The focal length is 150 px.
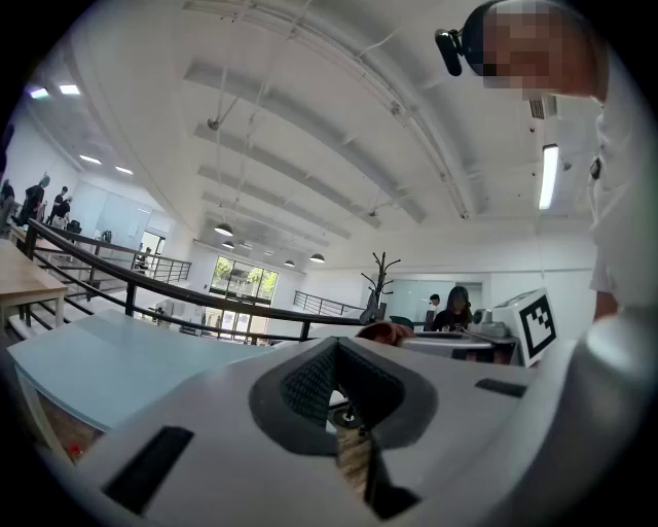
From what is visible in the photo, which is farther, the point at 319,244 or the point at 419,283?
the point at 319,244

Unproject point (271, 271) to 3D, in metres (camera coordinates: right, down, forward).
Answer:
(-2.907, 0.434, 7.268)

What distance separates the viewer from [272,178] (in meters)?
3.71

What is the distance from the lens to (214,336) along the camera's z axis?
214.28 inches

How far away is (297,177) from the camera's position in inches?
135.01

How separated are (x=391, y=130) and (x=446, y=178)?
1.23 metres

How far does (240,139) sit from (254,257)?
5.36m

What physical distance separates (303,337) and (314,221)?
14.475 ft

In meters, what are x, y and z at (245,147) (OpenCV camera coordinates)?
(-1.843, -2.447, 2.612)

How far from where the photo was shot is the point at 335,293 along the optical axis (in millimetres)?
6085

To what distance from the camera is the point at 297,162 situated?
3099 millimetres

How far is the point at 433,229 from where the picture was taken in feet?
12.44

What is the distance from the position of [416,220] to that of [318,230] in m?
3.47

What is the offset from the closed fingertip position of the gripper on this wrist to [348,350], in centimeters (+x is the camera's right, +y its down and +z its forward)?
(0.3, 0.7, -1.3)

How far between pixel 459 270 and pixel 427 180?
85.94 inches

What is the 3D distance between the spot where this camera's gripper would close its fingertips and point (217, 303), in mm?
1180

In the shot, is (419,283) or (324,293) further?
(324,293)

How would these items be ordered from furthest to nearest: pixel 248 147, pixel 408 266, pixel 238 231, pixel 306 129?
1. pixel 238 231
2. pixel 408 266
3. pixel 248 147
4. pixel 306 129

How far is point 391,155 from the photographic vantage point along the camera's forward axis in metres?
2.31

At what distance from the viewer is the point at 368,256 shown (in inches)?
206.95

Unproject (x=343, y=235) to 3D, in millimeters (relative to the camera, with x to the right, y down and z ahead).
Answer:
(463, -1029, 5807)

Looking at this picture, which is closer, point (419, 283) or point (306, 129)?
point (306, 129)

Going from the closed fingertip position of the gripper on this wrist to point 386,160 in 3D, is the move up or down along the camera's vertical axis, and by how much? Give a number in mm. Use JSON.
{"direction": "up", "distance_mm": 1904}

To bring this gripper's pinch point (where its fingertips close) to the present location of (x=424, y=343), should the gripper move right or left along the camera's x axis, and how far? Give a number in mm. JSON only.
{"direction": "right", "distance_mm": 86}

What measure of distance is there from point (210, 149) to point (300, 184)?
97.22 inches

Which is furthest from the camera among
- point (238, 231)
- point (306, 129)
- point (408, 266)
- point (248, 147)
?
point (238, 231)

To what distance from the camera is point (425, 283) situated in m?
4.78
